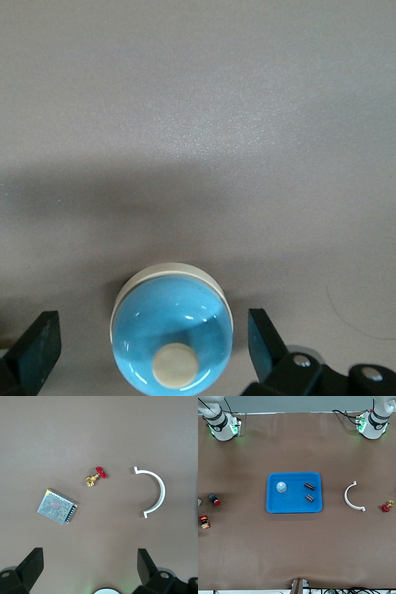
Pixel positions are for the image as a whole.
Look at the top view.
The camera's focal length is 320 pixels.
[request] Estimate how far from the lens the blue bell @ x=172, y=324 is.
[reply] approx. 136 mm
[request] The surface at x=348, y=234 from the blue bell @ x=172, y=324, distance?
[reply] approx. 109 mm
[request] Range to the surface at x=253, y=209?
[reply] approx. 173 mm
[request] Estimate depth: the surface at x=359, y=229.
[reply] approx. 180 mm
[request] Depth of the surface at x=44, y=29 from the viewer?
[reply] approx. 151 mm
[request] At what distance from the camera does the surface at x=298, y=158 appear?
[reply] approx. 172 mm
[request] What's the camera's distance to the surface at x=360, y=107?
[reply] approx. 173 mm
